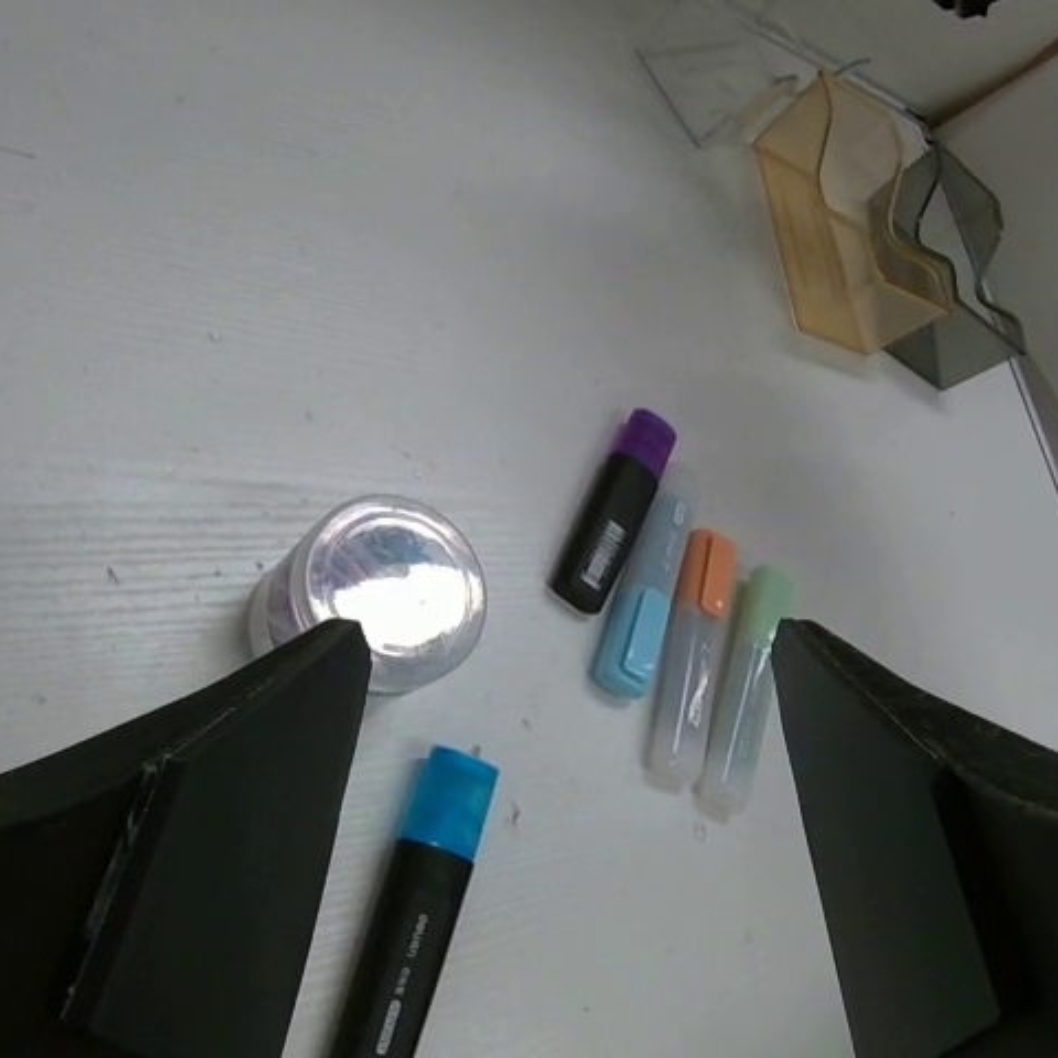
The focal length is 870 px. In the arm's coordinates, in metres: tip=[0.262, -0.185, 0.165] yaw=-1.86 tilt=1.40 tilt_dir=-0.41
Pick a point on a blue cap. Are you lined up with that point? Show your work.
Blue cap: pixel (446, 816)
Where the gripper would land if lowered vertically: (278, 786)
Offset right in the picture ≈ 0.051 m
Offset up in the picture ≈ -0.006 m
Picture right, in the arm's axes = (cos(yaw), sin(yaw)) = (cos(-1.86), sin(-1.86)) = (-0.285, -0.958)
Picture up, in the arm's axes = (-sin(yaw), cos(yaw)) = (0.958, -0.285)
Move = offset right * picture right + offset up * picture up = 0.051 * (-0.285, -0.958) + (-0.006) * (0.958, -0.285) = (-0.020, -0.047) m
Target = tip + move = (0.262, -0.185) + (-0.020, -0.047) = (0.242, -0.232) m
Length of the move = sqrt((-0.020)^2 + (-0.047)^2) = 0.051 m
Lined up (within 0.02 m)? 0.051 >= 0.02, so no
